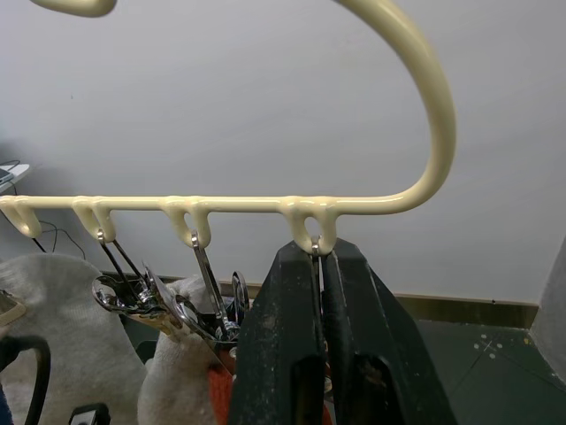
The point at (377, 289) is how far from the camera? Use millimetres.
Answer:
~72 millimetres
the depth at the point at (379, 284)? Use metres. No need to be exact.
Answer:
~0.07 metres
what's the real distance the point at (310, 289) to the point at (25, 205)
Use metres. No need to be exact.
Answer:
~0.11 metres
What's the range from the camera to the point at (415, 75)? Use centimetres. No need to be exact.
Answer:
~7 centimetres
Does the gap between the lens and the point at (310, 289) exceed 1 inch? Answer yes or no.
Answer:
yes
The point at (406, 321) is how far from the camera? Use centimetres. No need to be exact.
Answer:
~7 centimetres
